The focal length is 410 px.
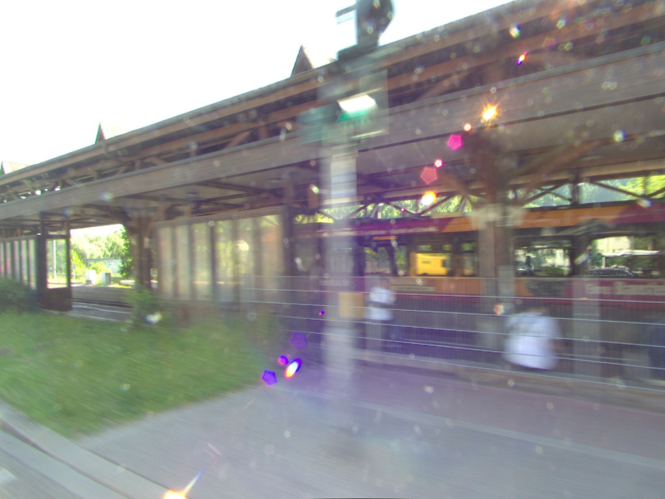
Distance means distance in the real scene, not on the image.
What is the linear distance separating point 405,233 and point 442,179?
8880 mm

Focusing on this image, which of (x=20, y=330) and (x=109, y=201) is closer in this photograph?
(x=20, y=330)

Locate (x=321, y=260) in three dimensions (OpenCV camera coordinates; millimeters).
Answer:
(-192, 209, 7647)

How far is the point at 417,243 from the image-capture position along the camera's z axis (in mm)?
15184

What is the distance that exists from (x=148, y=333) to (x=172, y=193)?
3323 mm

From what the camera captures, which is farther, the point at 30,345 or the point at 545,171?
the point at 30,345

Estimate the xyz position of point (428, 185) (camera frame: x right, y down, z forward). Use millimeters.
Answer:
(2001, -1262, 8336)

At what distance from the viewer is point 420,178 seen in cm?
784

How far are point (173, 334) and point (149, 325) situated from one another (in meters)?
0.89

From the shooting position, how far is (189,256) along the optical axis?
856 centimetres

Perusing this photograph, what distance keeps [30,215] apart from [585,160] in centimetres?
1525

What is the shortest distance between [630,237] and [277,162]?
1063cm

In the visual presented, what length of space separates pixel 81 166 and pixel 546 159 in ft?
50.8

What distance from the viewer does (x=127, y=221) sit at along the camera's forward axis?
11763mm

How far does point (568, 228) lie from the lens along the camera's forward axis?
12.1m

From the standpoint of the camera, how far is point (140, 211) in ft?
39.5

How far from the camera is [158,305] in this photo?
7393 millimetres

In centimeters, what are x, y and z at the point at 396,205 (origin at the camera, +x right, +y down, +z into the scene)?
(358, -233, 2245)

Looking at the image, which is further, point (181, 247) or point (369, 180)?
point (181, 247)

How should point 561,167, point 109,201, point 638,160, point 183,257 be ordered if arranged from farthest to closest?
point 109,201 > point 183,257 > point 638,160 > point 561,167

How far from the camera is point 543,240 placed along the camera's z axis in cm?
1260

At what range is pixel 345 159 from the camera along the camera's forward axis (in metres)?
3.07

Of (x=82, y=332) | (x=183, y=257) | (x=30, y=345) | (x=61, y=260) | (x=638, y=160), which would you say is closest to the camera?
(x=638, y=160)
